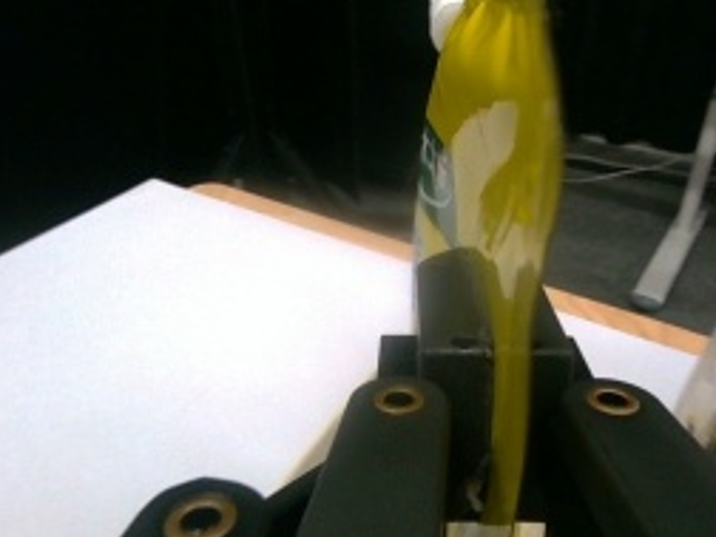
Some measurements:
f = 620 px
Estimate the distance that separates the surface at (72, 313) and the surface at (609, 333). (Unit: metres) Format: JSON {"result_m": 0.346}
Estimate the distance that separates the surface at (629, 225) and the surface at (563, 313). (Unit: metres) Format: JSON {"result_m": 1.418}
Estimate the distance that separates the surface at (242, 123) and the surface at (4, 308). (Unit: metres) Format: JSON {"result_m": 1.103}
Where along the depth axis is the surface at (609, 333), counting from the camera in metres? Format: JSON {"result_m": 0.374}
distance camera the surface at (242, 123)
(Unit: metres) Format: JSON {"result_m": 1.468}
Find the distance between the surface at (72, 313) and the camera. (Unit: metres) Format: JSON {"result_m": 0.419}
